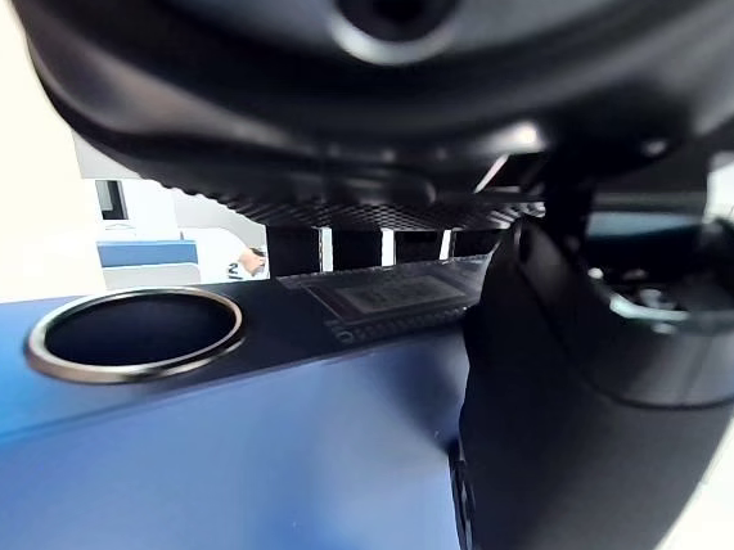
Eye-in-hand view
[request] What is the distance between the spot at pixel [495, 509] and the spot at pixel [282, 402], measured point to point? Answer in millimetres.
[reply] 39 millimetres
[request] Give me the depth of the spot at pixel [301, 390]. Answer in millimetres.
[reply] 65 millimetres from the camera.
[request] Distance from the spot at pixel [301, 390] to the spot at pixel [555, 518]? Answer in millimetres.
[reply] It's about 43 millimetres.
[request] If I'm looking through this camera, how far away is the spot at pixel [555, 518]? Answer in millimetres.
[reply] 50 millimetres.
